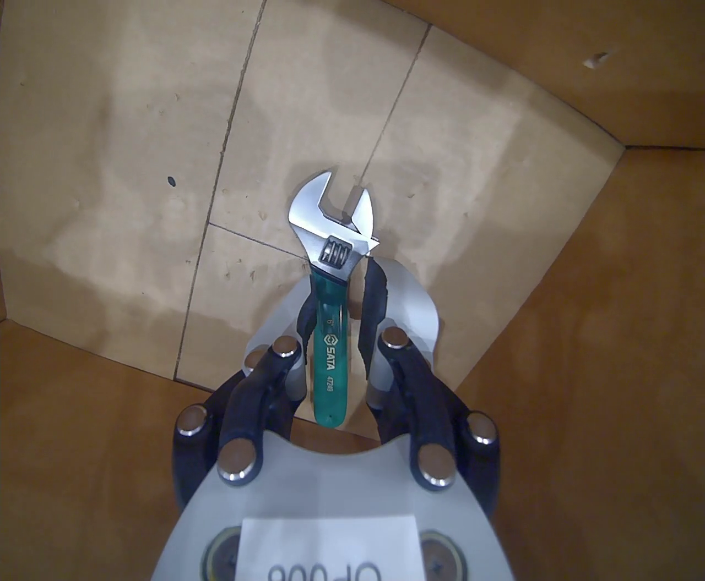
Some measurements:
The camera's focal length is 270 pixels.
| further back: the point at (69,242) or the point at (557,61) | the point at (69,242) |
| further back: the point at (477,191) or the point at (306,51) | the point at (477,191) |
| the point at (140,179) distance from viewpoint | 11 centimeters |
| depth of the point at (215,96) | 10 centimeters |
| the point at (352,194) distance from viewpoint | 12 centimeters |
